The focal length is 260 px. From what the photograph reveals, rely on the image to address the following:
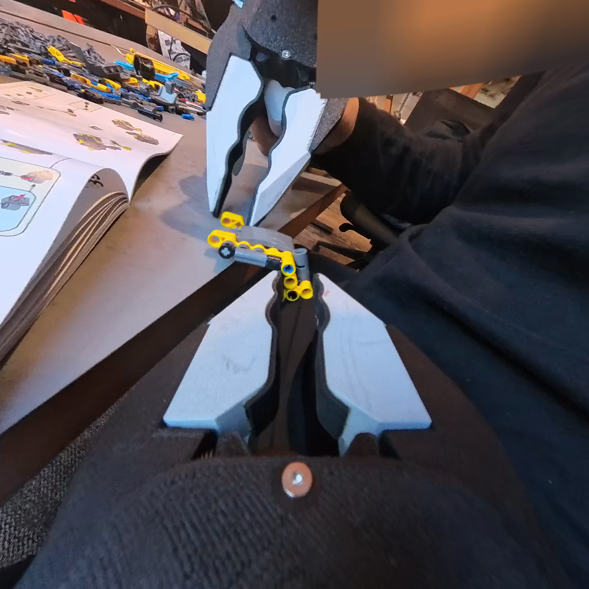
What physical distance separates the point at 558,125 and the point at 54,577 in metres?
0.275

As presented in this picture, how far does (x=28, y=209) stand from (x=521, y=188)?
0.802ft

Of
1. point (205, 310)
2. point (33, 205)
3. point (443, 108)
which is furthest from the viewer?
point (443, 108)

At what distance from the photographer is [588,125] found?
142 mm

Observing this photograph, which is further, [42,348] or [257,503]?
[42,348]

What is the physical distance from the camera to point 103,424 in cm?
6.3

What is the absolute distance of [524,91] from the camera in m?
0.248

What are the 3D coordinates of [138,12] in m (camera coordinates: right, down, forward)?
(-0.968, -1.747, 1.660)

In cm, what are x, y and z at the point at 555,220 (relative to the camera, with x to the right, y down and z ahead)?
(13.5, -3.8, 13.2)

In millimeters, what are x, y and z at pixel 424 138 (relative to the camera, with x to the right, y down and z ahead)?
(152, -182, 303)

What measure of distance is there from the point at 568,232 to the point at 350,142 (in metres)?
0.220

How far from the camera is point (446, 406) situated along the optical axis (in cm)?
6.6

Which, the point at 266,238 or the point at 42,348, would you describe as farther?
the point at 266,238

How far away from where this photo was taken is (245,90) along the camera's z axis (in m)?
0.172

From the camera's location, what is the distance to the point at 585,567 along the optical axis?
0.083 metres

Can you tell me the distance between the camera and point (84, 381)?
0.269ft

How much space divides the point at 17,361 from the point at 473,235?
0.225 m

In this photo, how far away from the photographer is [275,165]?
6.74 inches

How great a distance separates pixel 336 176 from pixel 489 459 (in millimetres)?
314

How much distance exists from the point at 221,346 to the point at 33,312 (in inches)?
2.40

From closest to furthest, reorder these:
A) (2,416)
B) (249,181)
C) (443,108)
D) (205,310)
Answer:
1. (2,416)
2. (205,310)
3. (249,181)
4. (443,108)

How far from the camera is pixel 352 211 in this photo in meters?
1.170

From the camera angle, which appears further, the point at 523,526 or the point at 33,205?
the point at 33,205
